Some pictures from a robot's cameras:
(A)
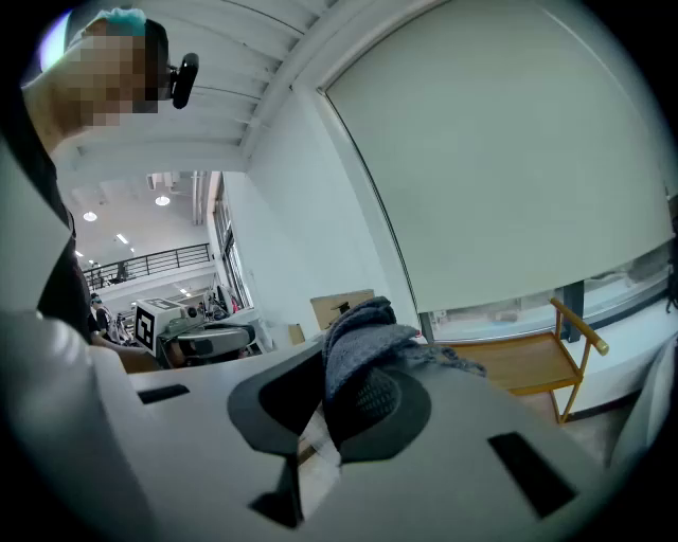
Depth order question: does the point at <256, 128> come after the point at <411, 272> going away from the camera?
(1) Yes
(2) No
(1)

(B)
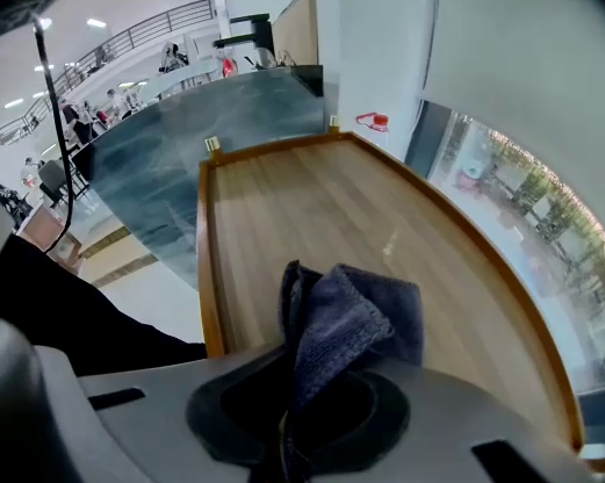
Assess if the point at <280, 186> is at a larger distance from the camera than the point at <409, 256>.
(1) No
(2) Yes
(2)

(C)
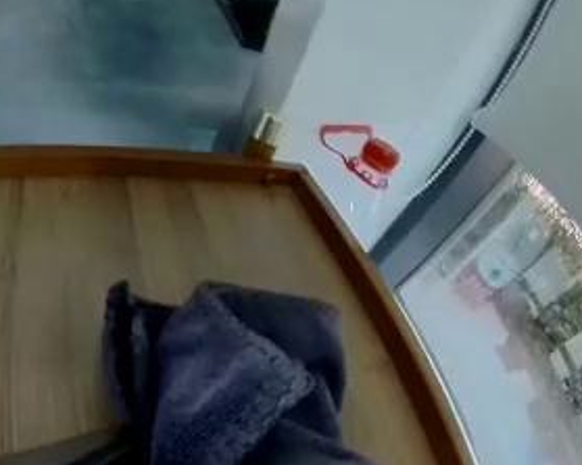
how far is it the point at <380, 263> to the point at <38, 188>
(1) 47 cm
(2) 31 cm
(1)

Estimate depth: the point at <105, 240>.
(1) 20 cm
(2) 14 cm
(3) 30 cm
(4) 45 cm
(2)

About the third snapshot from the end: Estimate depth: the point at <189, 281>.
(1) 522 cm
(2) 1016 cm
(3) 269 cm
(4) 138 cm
(1)

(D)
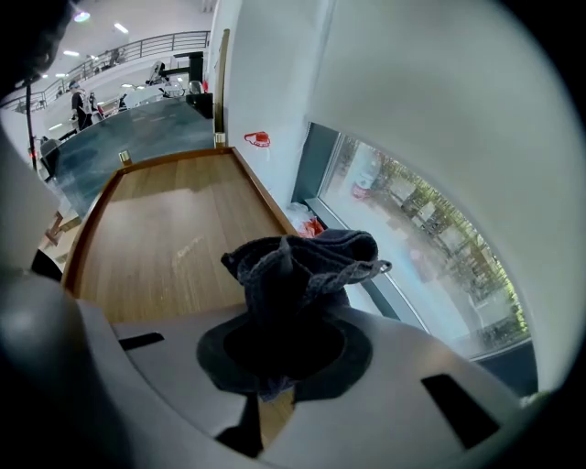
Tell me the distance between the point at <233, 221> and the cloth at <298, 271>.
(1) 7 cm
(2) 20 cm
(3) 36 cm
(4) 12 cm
(4)

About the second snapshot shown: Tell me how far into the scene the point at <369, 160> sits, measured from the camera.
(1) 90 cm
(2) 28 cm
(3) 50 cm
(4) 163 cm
(2)

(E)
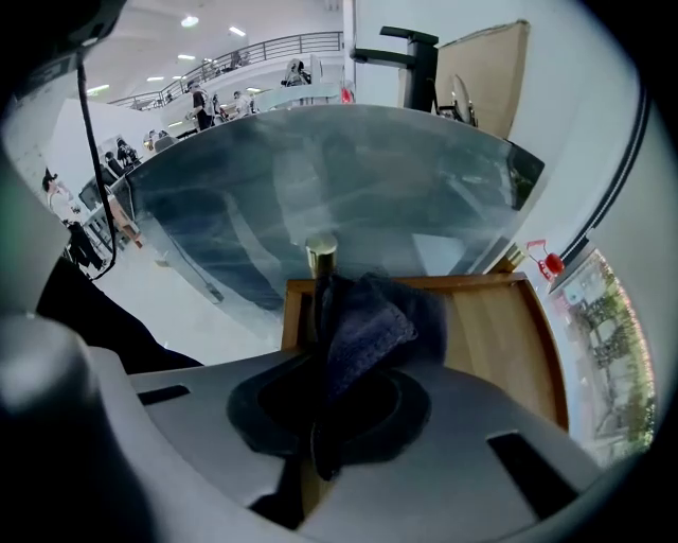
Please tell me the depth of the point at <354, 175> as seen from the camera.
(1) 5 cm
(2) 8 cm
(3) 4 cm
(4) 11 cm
(4)

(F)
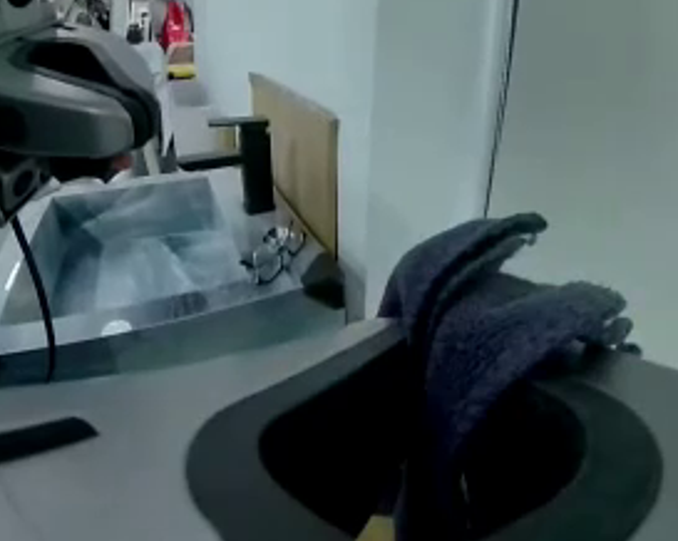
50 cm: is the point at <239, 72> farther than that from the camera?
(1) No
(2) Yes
(2)

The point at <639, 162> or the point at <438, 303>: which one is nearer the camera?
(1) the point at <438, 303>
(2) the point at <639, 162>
(1)

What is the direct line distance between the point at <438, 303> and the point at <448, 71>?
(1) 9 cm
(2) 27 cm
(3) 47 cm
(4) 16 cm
(3)

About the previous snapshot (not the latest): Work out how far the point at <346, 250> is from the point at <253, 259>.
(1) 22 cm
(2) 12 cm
(2)

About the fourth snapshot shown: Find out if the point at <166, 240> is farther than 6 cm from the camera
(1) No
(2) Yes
(2)

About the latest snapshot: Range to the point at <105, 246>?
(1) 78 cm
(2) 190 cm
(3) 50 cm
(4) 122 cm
(1)

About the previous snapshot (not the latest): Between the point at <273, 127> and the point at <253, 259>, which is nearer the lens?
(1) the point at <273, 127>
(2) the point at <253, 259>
(1)

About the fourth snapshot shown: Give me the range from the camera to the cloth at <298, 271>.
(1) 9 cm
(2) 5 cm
(1)

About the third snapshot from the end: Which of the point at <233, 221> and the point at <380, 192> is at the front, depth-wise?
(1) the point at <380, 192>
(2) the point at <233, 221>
(2)

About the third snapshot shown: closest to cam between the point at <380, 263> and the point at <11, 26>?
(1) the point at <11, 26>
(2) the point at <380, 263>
(1)

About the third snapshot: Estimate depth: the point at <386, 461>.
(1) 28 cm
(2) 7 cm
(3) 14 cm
(3)

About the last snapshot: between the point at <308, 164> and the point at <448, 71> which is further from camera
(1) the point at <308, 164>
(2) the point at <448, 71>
(1)

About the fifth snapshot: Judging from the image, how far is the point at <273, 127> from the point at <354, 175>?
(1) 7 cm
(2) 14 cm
(1)

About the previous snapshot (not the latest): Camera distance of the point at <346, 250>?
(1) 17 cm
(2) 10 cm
(1)

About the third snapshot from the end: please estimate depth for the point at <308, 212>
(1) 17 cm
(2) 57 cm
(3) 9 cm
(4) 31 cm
(2)

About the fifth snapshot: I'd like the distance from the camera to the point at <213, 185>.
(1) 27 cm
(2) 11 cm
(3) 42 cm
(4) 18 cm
(2)

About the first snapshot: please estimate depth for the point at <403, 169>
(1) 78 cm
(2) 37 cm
(1)

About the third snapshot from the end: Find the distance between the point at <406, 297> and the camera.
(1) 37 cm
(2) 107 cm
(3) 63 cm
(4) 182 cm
(1)

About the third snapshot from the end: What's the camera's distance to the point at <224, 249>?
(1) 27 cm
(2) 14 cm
(2)

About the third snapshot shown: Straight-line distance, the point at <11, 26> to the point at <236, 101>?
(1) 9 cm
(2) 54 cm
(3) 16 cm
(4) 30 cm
(3)

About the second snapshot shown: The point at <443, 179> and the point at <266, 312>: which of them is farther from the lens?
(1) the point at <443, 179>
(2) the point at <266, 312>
(1)

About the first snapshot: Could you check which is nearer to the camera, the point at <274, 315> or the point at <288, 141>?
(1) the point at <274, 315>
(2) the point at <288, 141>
(2)

